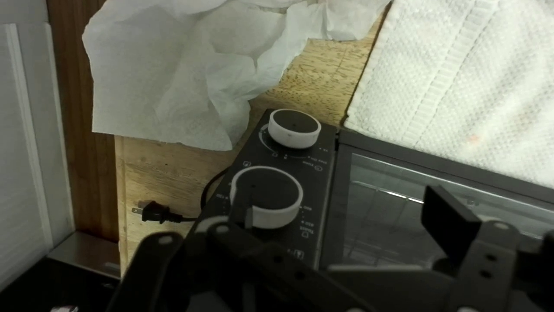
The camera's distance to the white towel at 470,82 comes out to 28.3 centimeters.
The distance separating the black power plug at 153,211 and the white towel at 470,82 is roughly 37.9 centimeters.
